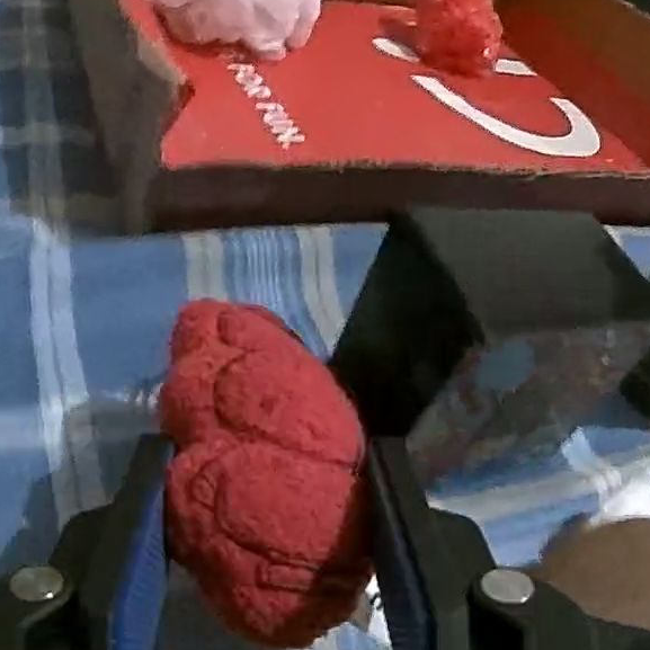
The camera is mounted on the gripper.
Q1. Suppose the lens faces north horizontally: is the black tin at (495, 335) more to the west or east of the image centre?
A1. East

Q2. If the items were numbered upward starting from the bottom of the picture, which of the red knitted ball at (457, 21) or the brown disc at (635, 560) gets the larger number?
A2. The red knitted ball

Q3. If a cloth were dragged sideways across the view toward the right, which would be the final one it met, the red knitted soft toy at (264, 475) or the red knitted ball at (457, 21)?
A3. The red knitted ball

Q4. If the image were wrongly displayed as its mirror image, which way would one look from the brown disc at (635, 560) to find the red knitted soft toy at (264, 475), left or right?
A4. Right

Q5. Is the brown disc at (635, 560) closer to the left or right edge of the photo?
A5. Right

